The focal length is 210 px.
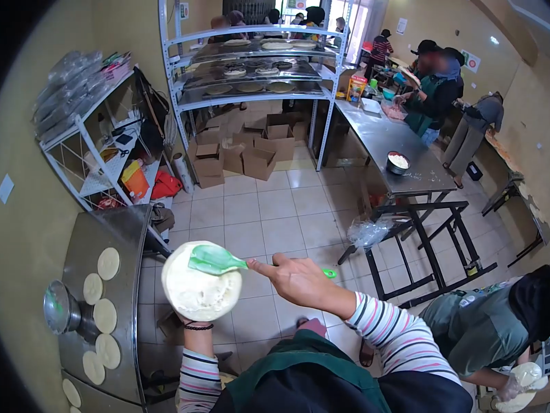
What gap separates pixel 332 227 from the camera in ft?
5.239

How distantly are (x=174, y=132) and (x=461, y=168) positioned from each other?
299.2cm

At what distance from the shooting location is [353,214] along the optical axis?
1698mm

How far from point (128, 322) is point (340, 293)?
786 mm

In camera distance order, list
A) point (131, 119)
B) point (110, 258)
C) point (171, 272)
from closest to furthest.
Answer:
point (171, 272) < point (110, 258) < point (131, 119)

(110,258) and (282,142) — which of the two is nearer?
(110,258)

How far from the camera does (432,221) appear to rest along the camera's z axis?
4.976 ft

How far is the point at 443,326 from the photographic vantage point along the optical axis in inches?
17.60

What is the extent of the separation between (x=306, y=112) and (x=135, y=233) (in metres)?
2.321

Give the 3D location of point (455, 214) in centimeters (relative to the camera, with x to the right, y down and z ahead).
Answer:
(107.0, 3.3, 92.3)

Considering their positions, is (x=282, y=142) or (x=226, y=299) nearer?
(x=226, y=299)

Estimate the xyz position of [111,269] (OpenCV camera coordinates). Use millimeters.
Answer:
(-712, 255, 675)

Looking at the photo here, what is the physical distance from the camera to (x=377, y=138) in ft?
3.917

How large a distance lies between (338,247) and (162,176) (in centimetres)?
149.3

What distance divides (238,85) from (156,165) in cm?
83.3

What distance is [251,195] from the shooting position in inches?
71.30

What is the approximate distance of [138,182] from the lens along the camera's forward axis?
1142 mm

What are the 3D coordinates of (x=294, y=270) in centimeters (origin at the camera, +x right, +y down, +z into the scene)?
(2.9, 9.9, 31.8)

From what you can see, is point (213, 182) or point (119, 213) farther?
point (213, 182)

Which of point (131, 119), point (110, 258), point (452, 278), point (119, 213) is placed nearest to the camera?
point (110, 258)

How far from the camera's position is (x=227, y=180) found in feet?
6.081

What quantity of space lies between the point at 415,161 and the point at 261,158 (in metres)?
1.224

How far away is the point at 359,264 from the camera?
1426 millimetres
